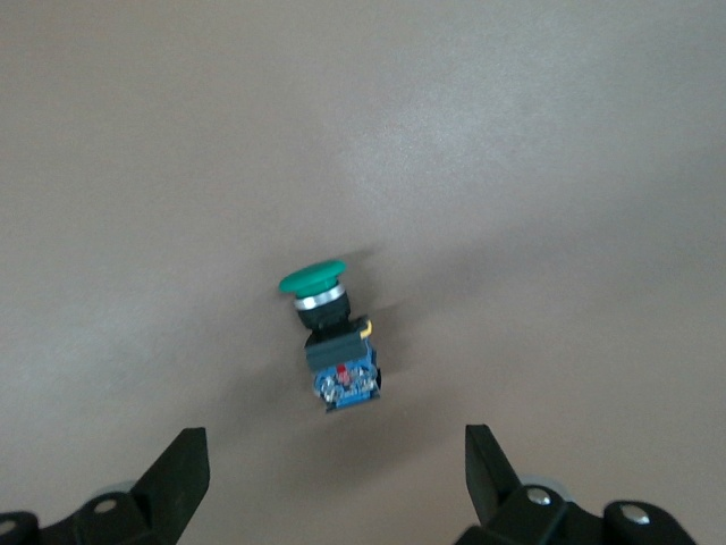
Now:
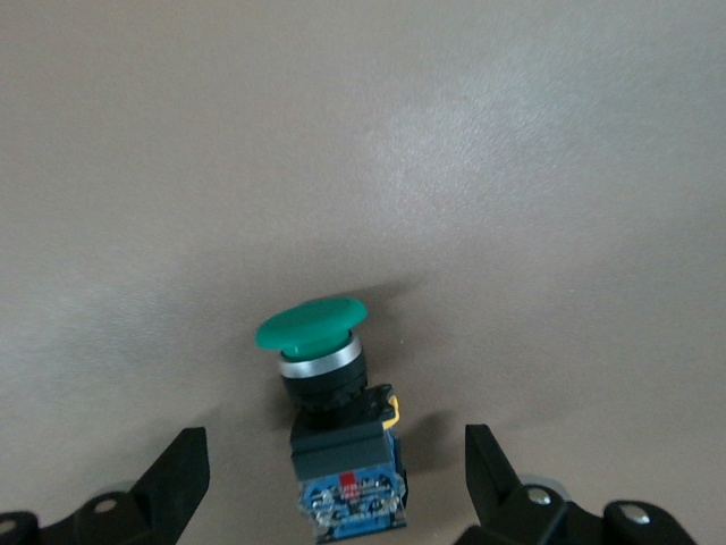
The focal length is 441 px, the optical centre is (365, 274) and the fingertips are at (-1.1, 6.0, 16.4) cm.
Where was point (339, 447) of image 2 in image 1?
[334, 349]
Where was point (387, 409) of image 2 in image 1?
[363, 325]
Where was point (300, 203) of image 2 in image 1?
[300, 201]
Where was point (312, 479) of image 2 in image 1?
[319, 370]
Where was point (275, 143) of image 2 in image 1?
[281, 165]
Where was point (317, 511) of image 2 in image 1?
[324, 391]
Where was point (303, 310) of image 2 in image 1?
[306, 269]
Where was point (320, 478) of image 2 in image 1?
[324, 369]
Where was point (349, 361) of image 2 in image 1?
[337, 297]
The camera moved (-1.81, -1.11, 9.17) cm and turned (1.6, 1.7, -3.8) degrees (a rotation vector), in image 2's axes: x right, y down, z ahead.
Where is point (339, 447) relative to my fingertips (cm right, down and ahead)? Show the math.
In image 1: (334, 349)
Lens distortion: small
With the camera's turn undone = (334, 349) rotated by (-1.6, -1.7, 3.8) degrees = (315, 359)
Shift in y = 359 − 447 = -88 px
Pixels from centre = 359 − 274 = 85 px
Depth = (focal length × move down − pixels from centre × move ahead) / shift = (441 × (-1.11) − 85 × 9.17) / (-88) = (-489.51 − 779.45) / (-88) = -1268.96 / (-88) = 14.4 cm
Right of the camera = (x − centre x) × depth / focal length = (339 − 365) × 14.4 / 441 = -0.8 cm
Down from the camera = (y − centre y) × depth / focal length = (447 − 274) × 14.4 / 441 = 5.6 cm
From the fingertips = (right, down, depth) − fingertips = (-0.8, 5.6, 14.4) − (-1.1, 6.0, 16.4) = (0.3, -0.4, -2.0) cm
Is that point where the fingertips would close? yes
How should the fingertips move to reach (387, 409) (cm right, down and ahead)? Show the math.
In image 1: (363, 325)
Lens distortion: small
With the camera's turn undone = (363, 325) rotated by (-1.6, -1.7, 3.8) degrees = (346, 337)
Shift in y = 337 − 409 = -72 px
Pixels from centre = 337 − 274 = 63 px
Depth = (focal length × move down − pixels from centre × move ahead) / shift = (441 × (-1.11) − 63 × 9.17) / (-72) = (-489.51 − 577.71) / (-72) = -1067.22 / (-72) = 14.8 cm
Right of the camera = (x − centre x) × depth / focal length = (387 − 365) × 14.8 / 441 = 0.7 cm
Down from the camera = (y − centre y) × depth / focal length = (409 − 274) × 14.8 / 441 = 4.5 cm
From the fingertips = (right, down, depth) − fingertips = (0.7, 4.5, 14.8) − (-1.1, 6.0, 16.4) = (1.8, -1.5, -1.6) cm
Is that point where the fingertips would close? maybe
